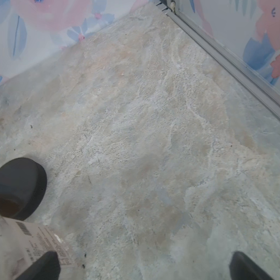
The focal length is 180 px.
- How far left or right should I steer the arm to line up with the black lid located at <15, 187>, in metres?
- left by 0.196 m
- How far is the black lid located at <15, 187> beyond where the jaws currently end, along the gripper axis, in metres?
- about 0.158 m
